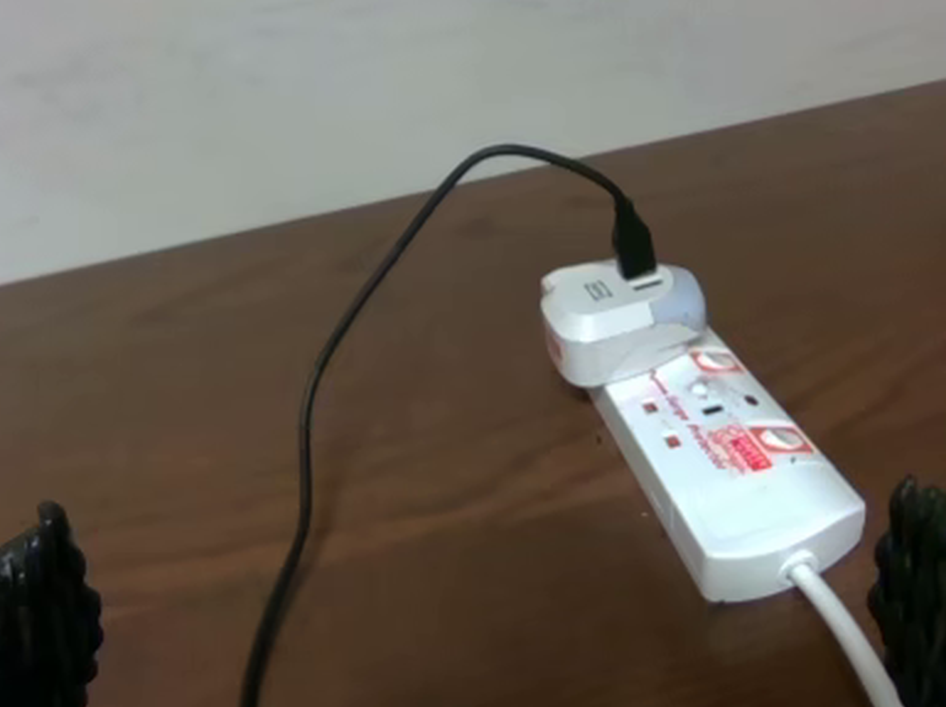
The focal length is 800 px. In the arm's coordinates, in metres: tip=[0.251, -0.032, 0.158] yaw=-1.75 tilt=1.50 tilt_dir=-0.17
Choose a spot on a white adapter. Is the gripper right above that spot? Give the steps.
White adapter: at (608, 315)
Where the gripper would land: below the picture
Gap right in the picture ≈ 0.045 m
Gap up in the picture ≈ 0.244 m
Picture right, in the arm's axes = (cos(yaw), sin(yaw)) = (cos(-1.75), sin(-1.75)) = (-0.178, -0.984)
Picture up, in the arm's axes = (-sin(yaw), cos(yaw)) = (0.984, -0.178)
Move = gap right * picture right + gap up * picture up = 0.045 * (-0.178, -0.984) + 0.244 * (0.984, -0.178) = (0.232, -0.088) m
Goal = tip + move = (0.251, -0.032) + (0.232, -0.088) = (0.483, -0.120) m
Length of the move = sqrt(0.232^2 + (-0.088)^2) = 0.248 m
Lined up (within 0.02 m)? 0.248 >= 0.02, so no
